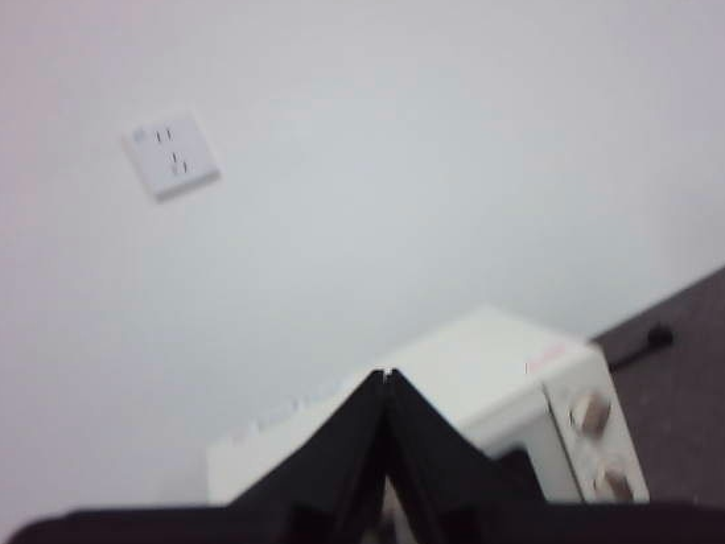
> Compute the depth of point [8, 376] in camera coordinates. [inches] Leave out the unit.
29.8
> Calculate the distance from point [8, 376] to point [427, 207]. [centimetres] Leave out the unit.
58.4
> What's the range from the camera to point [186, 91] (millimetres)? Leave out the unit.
765
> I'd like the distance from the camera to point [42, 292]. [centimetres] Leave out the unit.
75.3
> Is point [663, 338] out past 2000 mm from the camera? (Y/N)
N.
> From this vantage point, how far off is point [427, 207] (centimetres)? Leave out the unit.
86.9
